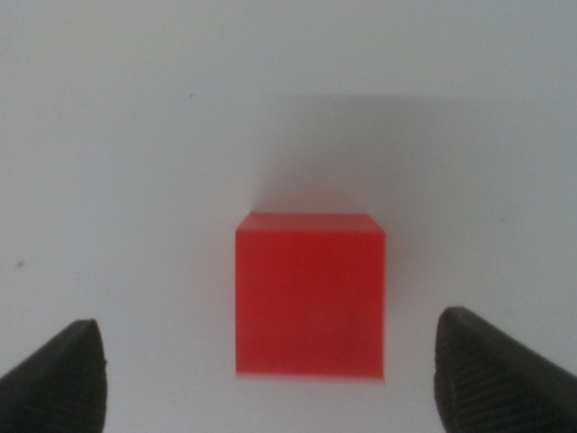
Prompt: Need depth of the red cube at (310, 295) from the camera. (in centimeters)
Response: Approximately 17 centimeters.

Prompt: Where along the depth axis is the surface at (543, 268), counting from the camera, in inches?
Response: About 9 inches from the camera.

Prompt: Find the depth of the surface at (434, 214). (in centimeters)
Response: Estimated at 23 centimeters.

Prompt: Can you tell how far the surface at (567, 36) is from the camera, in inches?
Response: About 9 inches.

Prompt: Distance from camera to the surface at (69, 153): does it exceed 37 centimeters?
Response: No

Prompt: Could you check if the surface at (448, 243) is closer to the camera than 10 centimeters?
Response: No

